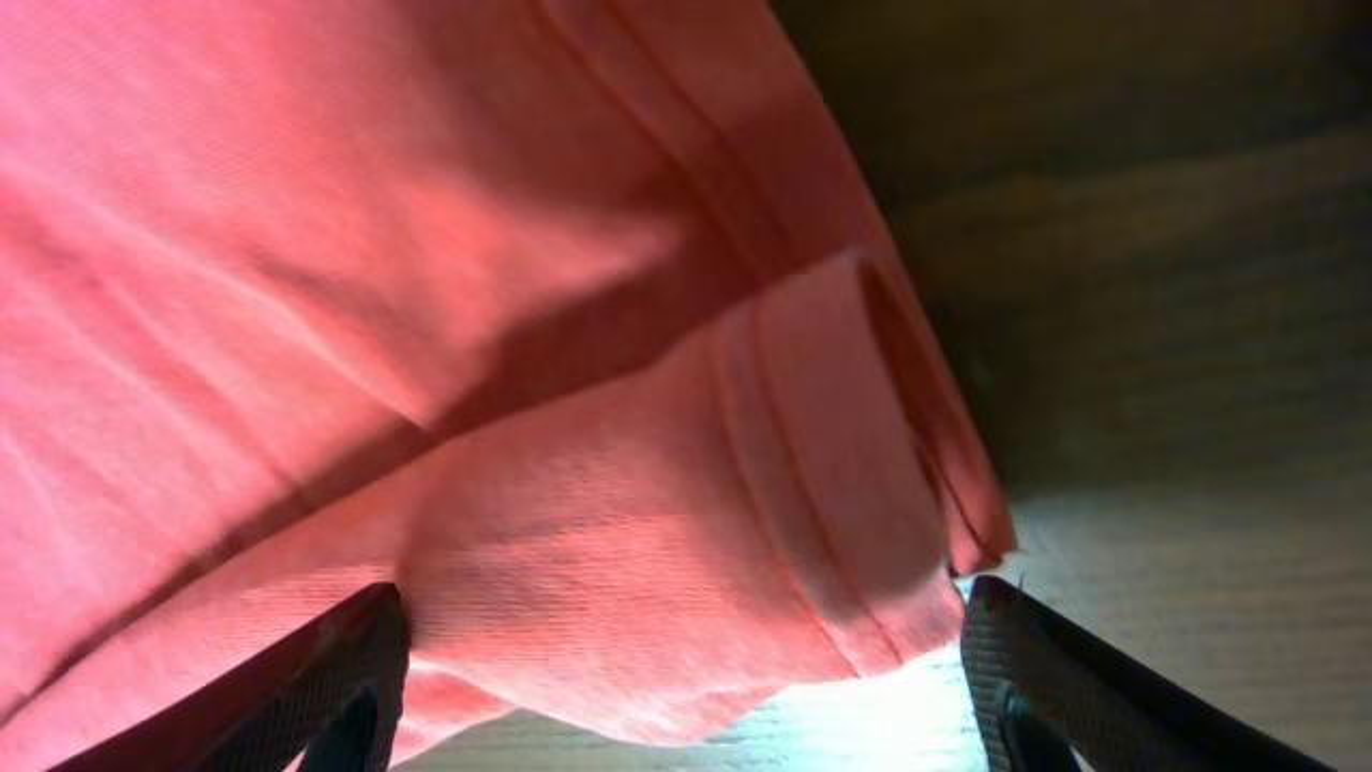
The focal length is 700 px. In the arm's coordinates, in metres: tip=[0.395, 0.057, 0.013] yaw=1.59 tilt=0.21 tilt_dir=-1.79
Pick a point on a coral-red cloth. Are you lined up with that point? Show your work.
Coral-red cloth: at (464, 331)
Spot straight below the gripper: (678, 638)
Error right in the image ≈ -0.040 m
Error up in the image ≈ 0.034 m
Image right, in the arm's axes = (cos(yaw), sin(yaw)) = (cos(1.59), sin(1.59)) = (-0.019, 1.000)
Image up, in the arm's axes = (-sin(yaw), cos(yaw)) = (-1.000, -0.019)
Move = error right × image right + error up × image up = -0.040 × (-0.019, 1.000) + 0.034 × (-1.000, -0.019) = (-0.033, -0.041) m
New position = tip + move = (0.395, 0.057) + (-0.033, -0.041) = (0.362, 0.016) m
Length of the move = √((-0.033)² + (-0.041)²) = 0.053 m
Lined up (within 0.02 m)? 0.053 ≥ 0.02, so no
